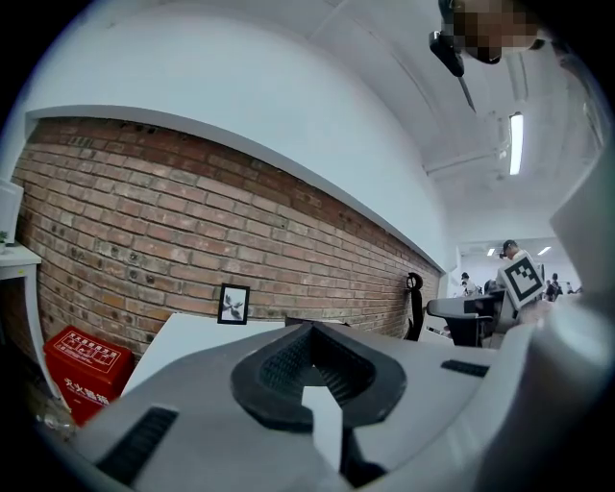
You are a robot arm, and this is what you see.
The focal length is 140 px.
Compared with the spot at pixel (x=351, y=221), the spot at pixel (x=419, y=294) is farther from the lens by 0.154 m.
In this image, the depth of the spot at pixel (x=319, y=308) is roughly 0.746 m.
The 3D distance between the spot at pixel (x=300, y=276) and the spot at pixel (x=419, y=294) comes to 1.116 m.
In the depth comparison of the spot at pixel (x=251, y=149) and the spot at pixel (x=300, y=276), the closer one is the spot at pixel (x=251, y=149).
